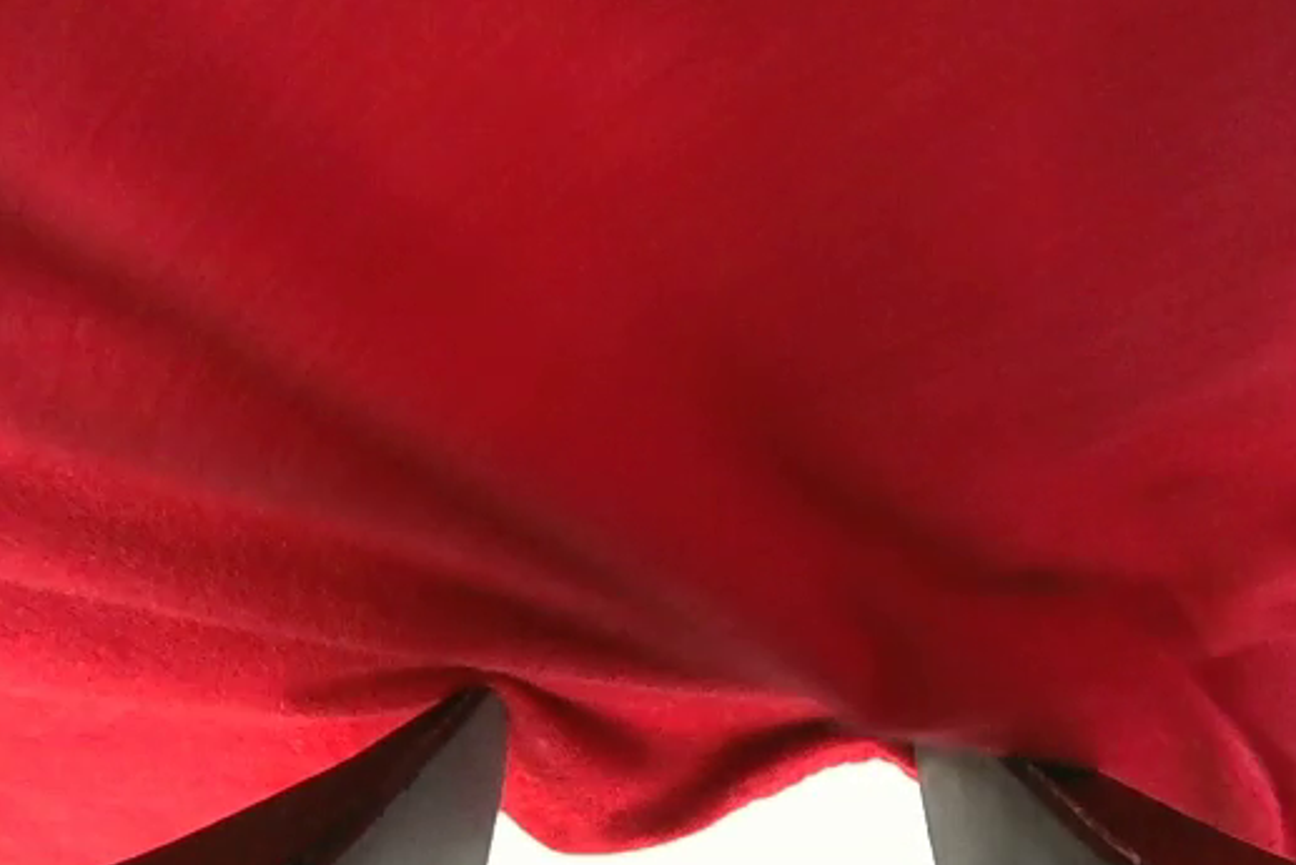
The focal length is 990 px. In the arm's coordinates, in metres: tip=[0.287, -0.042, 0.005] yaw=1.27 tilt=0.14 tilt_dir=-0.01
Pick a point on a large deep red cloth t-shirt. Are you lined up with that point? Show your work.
Large deep red cloth t-shirt: at (755, 362)
Spot straight below the gripper: (707, 690)
Gap right in the image ≈ 0.005 m
Gap up in the image ≈ 0.071 m
Image right, in the arm's axes = (cos(yaw), sin(yaw)) = (cos(1.27), sin(1.27)) = (0.296, 0.955)
Image up, in the arm's axes = (-sin(yaw), cos(yaw)) = (-0.955, 0.296)
Move = gap right * image right + gap up * image up = 0.005 * (0.296, 0.955) + 0.071 * (-0.955, 0.296) = (-0.066, 0.026) m
New position = tip + move = (0.287, -0.042) + (-0.066, 0.026) = (0.221, -0.016) m
Length of the move = sqrt((-0.066)^2 + 0.026^2) = 0.071 m
Lined up (within 0.02 m)? 0.071 >= 0.02, so no
